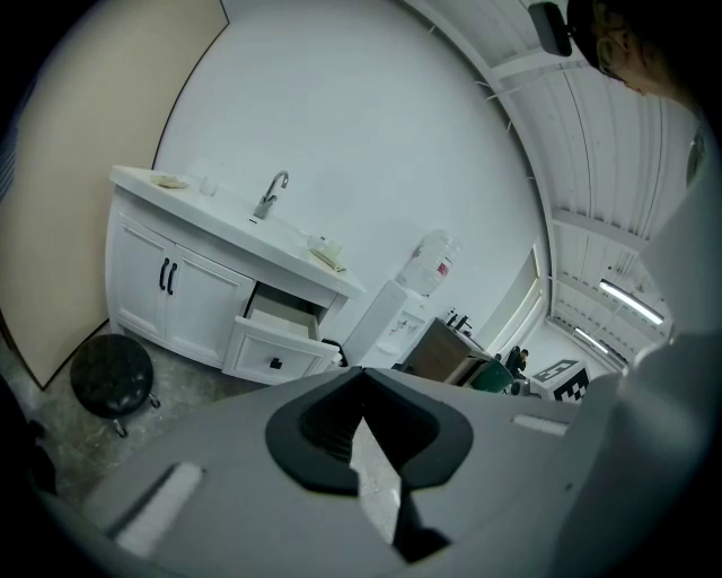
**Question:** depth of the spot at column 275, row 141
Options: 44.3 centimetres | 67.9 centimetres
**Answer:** 67.9 centimetres

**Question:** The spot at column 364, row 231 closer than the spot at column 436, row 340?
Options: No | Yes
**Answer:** Yes

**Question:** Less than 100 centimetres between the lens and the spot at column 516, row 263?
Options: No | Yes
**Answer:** No

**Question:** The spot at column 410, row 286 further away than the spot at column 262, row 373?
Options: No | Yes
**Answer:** Yes

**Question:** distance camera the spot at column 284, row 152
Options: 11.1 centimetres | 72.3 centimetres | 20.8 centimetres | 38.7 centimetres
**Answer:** 72.3 centimetres

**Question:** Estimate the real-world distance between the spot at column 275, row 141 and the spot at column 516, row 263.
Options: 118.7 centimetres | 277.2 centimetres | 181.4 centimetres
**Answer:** 277.2 centimetres

